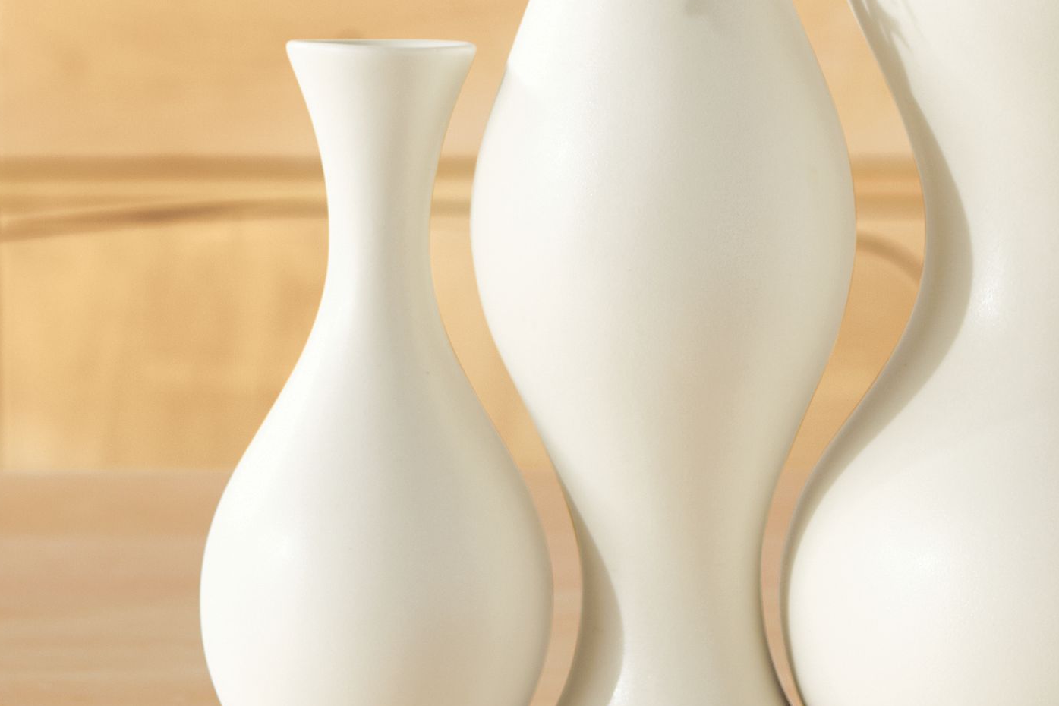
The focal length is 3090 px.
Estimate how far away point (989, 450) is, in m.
0.632
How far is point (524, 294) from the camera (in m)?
0.638
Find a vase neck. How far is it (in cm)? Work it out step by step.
Location: (378, 174)
Edge pixels: (378, 344), (381, 40)
Span in pixels = √((381 − 378)² + (344 − 40)²) = 304 px
Real span ≈ 6.4 cm
Distance = focal length × real span ÷ span in pixels = 3090 × 6.4 ÷ 304 = 65.1 cm
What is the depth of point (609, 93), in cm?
63.4
